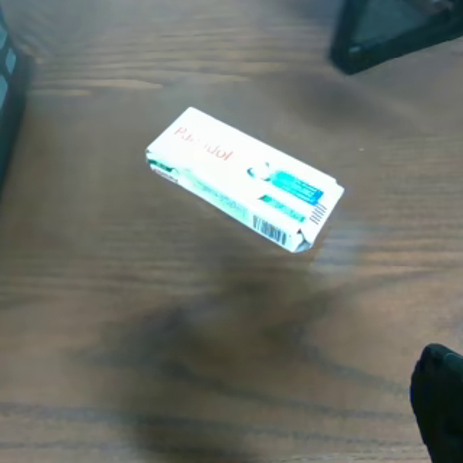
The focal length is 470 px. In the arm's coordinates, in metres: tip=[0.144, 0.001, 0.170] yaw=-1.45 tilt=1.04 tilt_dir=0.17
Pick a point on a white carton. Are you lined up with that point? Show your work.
White carton: at (275, 194)
Spot straight below the gripper: (224, 457)
Gap right in the image ≈ 0.036 m
Gap up in the image ≈ 0.146 m
Image right, in the arm's axes = (cos(yaw), sin(yaw)) = (cos(-1.45), sin(-1.45)) = (0.121, -0.993)
Image up, in the arm's axes = (-sin(yaw), cos(yaw)) = (0.993, 0.121)
Move = gap right × image right + gap up × image up = 0.036 × (0.121, -0.993) + 0.146 × (0.993, 0.121) = (0.149, -0.018) m
New position = tip + move = (0.144, 0.001) + (0.149, -0.018) = (0.293, -0.017) m
Length of the move = √(0.149² + (-0.018)²) = 0.150 m
Lined up (within 0.02 m)? 0.150 ≥ 0.02, so no
